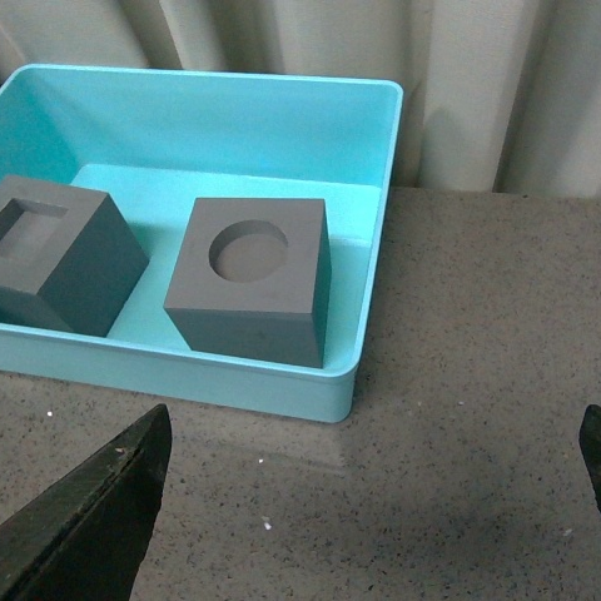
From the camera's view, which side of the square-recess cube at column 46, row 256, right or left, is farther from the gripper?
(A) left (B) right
A
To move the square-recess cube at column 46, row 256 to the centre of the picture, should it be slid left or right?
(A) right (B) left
A
